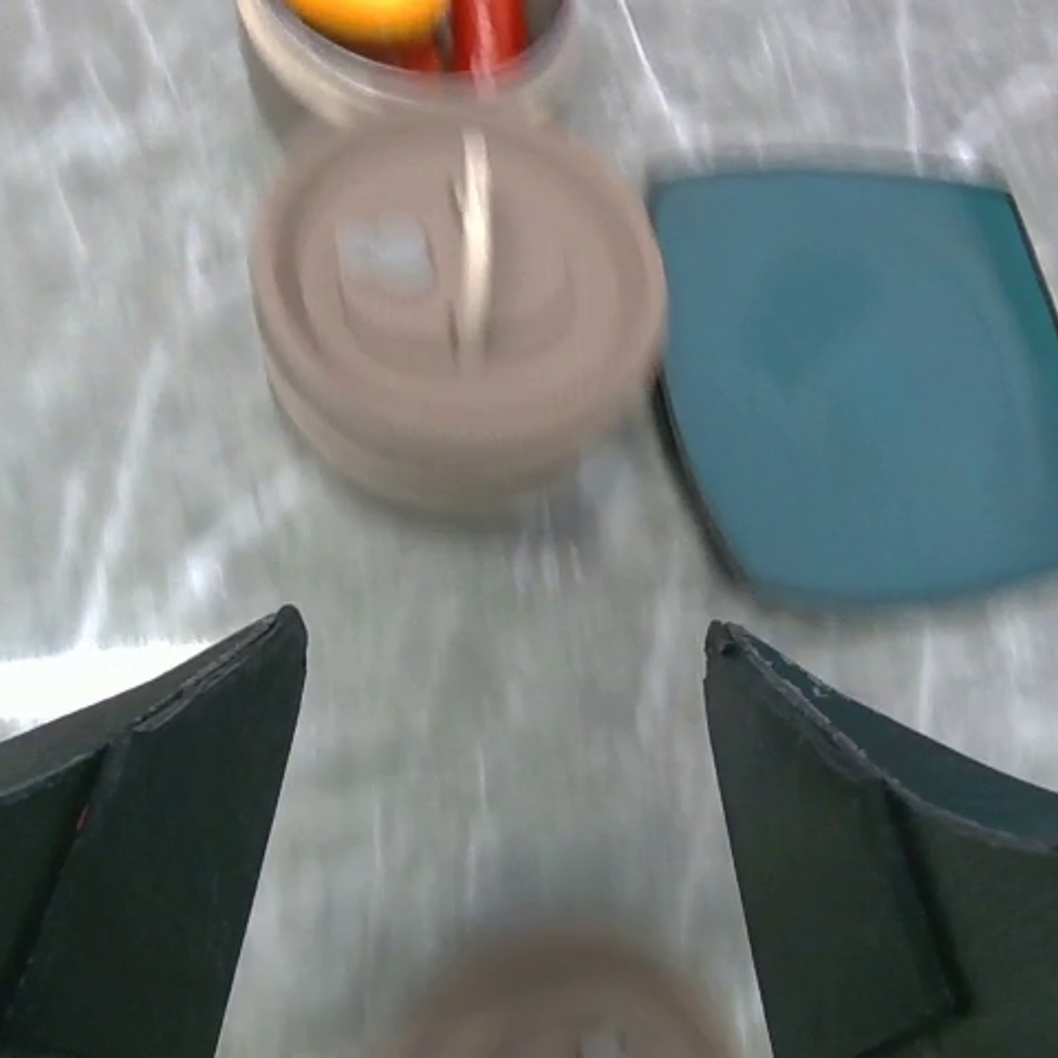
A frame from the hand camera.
**The lid near column 459, row 270 — how wide is it in reality in cm? No need to be exact. Just the number.**
11

**From the camera, how far is the lid near column 459, row 270 in cm? No need to be exact. Just the number.**
24

